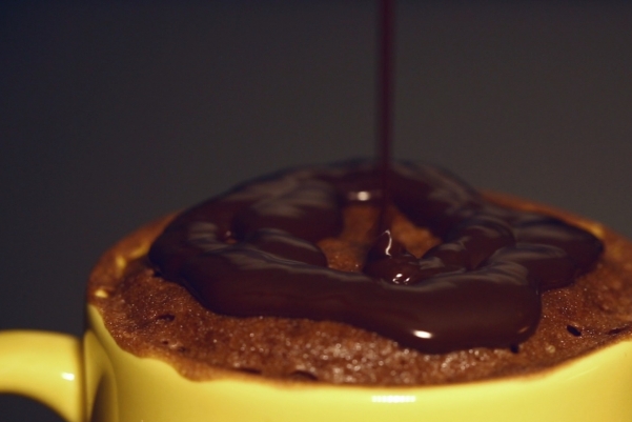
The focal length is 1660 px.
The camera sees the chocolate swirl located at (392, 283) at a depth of 0.224 m.
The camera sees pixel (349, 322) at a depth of 0.216 m.
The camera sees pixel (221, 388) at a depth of 0.213 m.
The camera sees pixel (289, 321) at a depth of 0.219 m.
